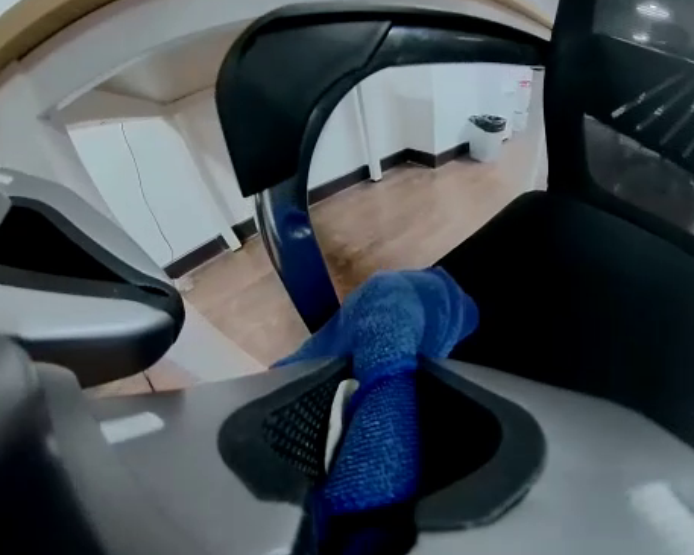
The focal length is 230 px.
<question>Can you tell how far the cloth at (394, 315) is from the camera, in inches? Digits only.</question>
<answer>4.3</answer>
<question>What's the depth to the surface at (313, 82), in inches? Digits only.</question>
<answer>3.3</answer>
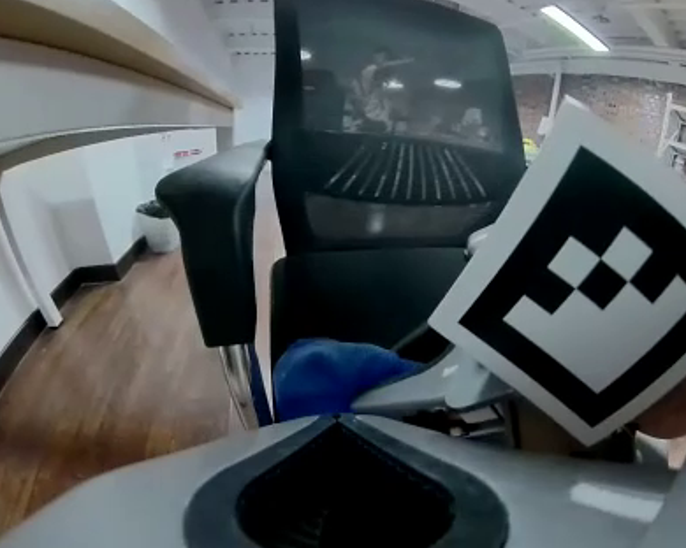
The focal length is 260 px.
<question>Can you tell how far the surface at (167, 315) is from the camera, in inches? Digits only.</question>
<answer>39.9</answer>
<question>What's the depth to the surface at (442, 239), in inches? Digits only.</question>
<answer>22.7</answer>
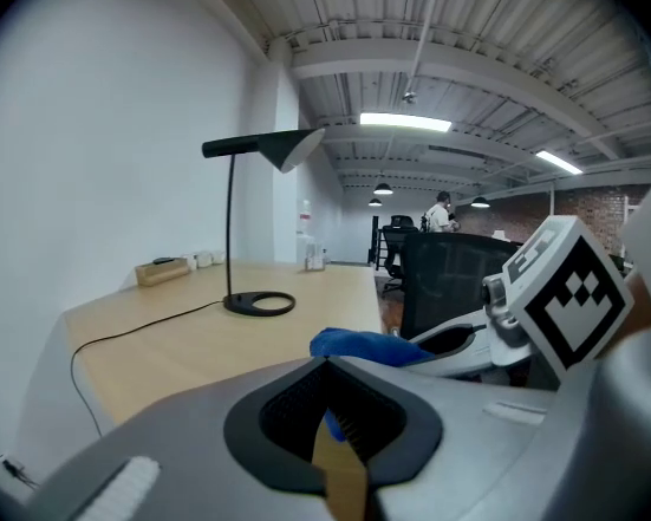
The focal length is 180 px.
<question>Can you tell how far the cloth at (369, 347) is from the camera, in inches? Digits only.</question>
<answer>6.0</answer>
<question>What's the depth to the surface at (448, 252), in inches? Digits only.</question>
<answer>23.1</answer>
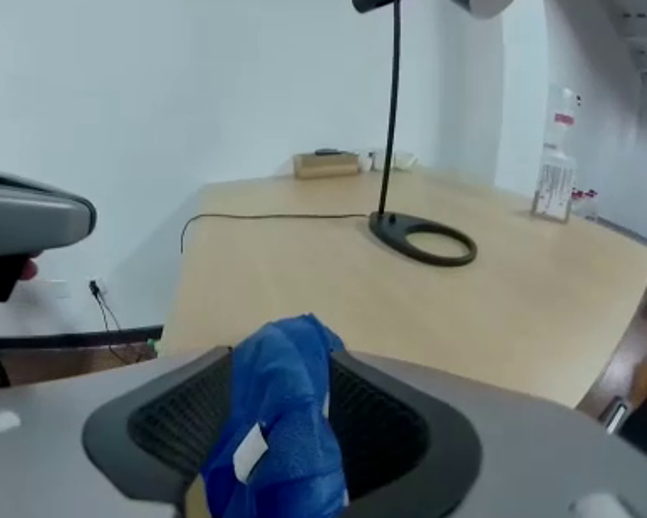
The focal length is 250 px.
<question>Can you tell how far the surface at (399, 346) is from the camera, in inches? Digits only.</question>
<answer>9.9</answer>
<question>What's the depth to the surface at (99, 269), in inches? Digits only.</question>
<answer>34.8</answer>
